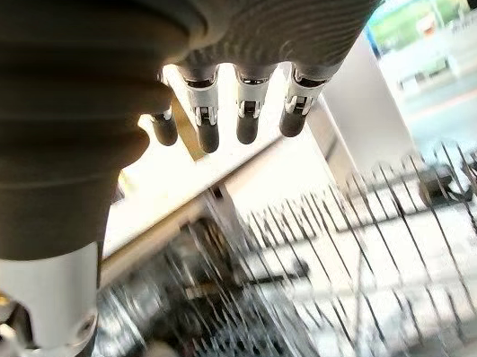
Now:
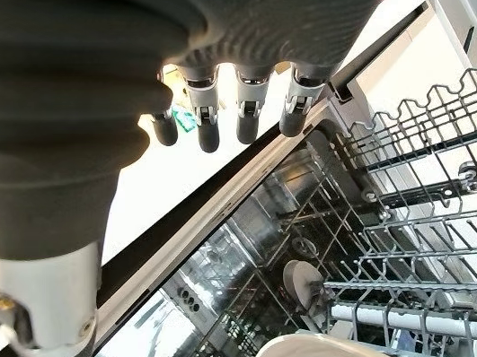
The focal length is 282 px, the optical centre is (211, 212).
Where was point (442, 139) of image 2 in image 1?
[279, 241]
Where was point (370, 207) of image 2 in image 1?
[237, 286]
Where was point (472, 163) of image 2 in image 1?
[297, 261]
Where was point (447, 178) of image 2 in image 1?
[283, 270]
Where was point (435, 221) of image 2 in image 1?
[276, 304]
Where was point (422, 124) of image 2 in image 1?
[267, 228]
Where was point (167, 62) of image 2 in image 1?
on the gripper
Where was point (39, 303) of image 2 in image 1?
on the gripper
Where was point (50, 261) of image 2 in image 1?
on the gripper
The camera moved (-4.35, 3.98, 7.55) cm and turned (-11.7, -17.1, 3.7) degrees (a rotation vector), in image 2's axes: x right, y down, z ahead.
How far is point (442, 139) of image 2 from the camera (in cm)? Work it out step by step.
In image 1: (279, 241)
Lens distortion: small
Corrected for the turn = (279, 241) rotated by (11.7, 17.1, -3.7) degrees = (379, 175)
Shift in x = 379 - 442 = -63 px
Pixels from centre = 379 - 211 = 168 px
Depth = (focal length × move right - pixels from centre × move ahead) / shift = (282 × (-4.35) - 168 × 7.55) / (-63) = (-1226.7 - 1268.4) / (-63) = -2495.1 / (-63) = 39.6 cm
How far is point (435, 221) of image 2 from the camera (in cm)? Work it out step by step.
In image 1: (276, 304)
Lens distortion: small
Corrected for the turn = (276, 304) rotated by (11.7, 17.1, -3.7) degrees = (374, 243)
Shift in x = 374 - 435 = -61 px
Pixels from centre = 374 - 211 = 163 px
Depth = (focal length × move right - pixels from centre × move ahead) / shift = (282 × (-4.35) - 163 × 7.55) / (-61) = (-1226.7 - 1230.65) / (-61) = -2457.35 / (-61) = 40.3 cm
